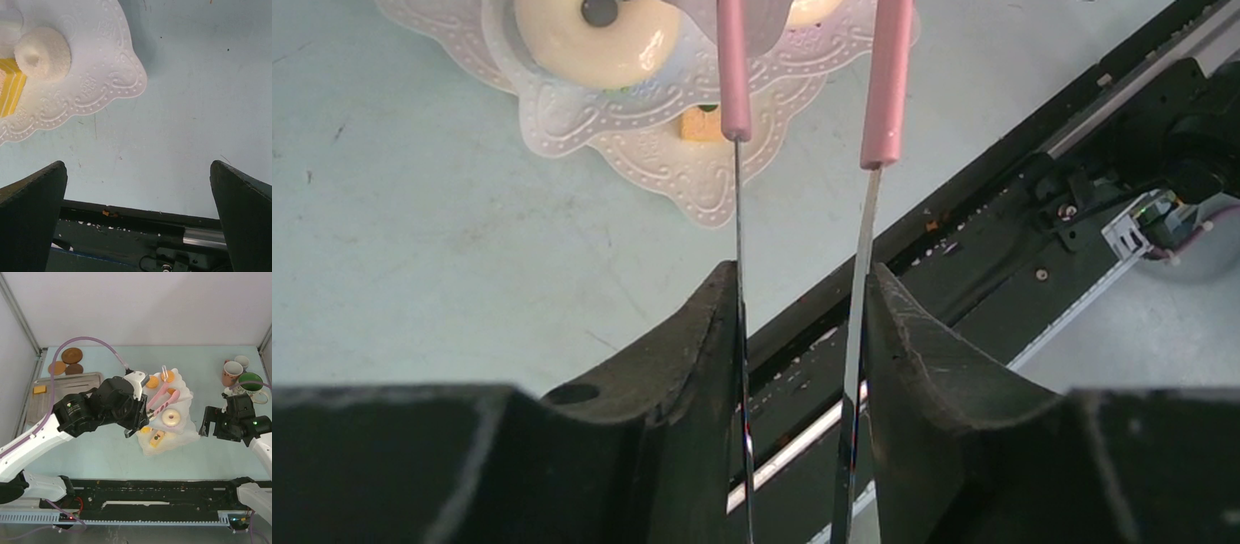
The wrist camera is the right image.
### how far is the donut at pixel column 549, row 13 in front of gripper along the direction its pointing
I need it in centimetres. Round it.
14

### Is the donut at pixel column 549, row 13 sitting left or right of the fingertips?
left

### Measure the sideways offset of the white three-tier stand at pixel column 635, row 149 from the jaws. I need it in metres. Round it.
0.12 left

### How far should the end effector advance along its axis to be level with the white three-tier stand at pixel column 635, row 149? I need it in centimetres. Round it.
20

